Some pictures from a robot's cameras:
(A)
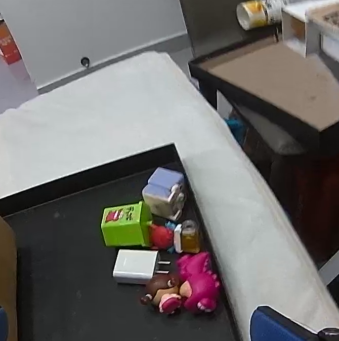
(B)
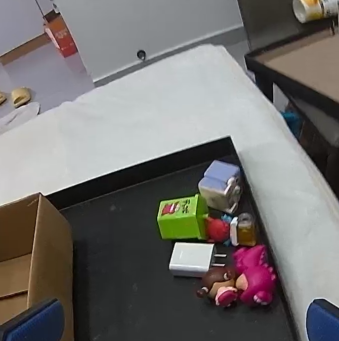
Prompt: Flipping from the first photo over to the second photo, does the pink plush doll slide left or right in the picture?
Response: right

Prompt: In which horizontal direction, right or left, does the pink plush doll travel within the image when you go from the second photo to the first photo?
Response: left

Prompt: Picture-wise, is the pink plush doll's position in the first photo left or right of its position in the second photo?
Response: left

